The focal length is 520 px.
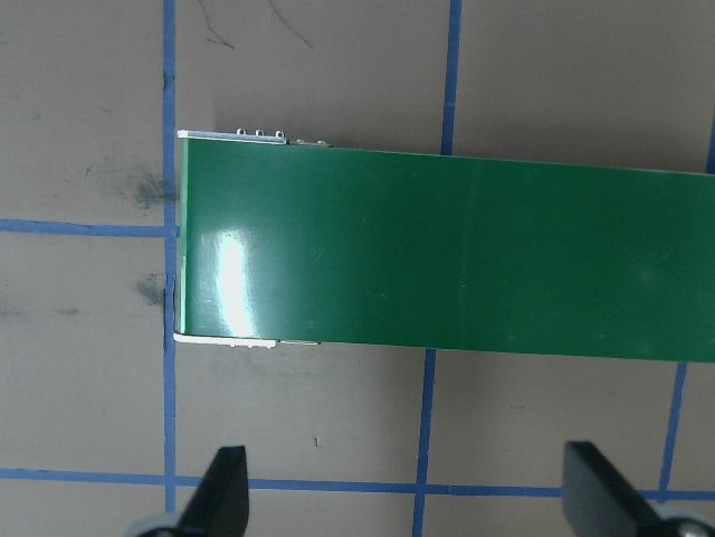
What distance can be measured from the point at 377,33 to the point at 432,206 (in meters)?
0.166

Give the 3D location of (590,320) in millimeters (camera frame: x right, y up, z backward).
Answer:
(181, -44, -412)

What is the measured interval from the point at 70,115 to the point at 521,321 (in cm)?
41.7

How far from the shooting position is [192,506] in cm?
11.4

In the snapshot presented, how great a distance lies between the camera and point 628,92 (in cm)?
45.5

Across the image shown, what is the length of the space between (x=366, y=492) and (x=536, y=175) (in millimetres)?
336

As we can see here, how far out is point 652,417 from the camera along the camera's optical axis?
0.500 m

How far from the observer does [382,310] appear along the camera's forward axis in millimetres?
405

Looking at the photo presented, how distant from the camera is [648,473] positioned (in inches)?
20.02

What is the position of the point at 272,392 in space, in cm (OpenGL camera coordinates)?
(-8.6, -11.9, -48.6)

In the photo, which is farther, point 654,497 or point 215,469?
point 654,497

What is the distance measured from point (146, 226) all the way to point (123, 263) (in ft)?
0.132

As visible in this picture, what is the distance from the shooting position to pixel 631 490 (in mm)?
118

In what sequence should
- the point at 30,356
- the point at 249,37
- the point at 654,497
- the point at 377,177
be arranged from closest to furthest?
the point at 377,177
the point at 249,37
the point at 30,356
the point at 654,497

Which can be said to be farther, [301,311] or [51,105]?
[51,105]

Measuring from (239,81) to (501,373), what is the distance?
354 mm

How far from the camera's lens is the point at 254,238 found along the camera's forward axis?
39.4 cm

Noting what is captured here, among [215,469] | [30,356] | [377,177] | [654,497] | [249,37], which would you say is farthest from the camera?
[654,497]

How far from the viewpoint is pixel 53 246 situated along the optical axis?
0.461m

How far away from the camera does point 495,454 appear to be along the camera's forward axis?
0.501 metres

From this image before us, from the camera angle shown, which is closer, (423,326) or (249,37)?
(423,326)

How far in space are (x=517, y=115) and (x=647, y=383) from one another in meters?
0.283

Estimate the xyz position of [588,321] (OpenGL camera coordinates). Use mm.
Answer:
(179, -45, -412)
